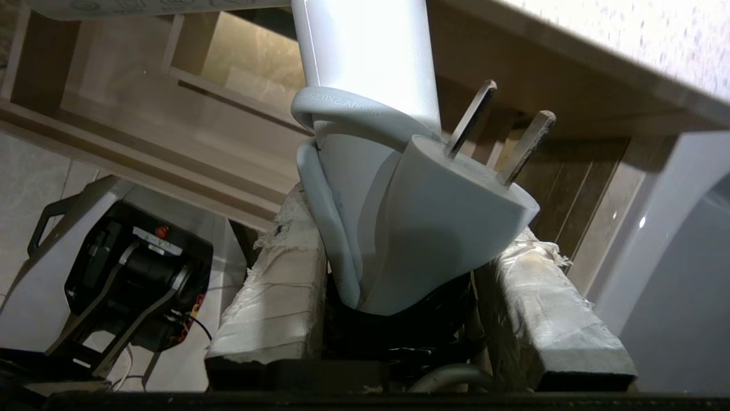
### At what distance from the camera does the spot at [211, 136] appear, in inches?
31.7 inches, roughly.

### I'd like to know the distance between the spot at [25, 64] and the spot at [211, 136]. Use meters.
About 0.337 meters, straight-line.

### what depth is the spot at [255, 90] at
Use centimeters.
Its depth is about 82.6 centimeters.

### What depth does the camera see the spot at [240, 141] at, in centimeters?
It's 80.9 centimeters away.

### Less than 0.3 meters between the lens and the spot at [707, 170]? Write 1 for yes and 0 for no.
0

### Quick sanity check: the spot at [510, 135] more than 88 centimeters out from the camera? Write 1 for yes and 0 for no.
0

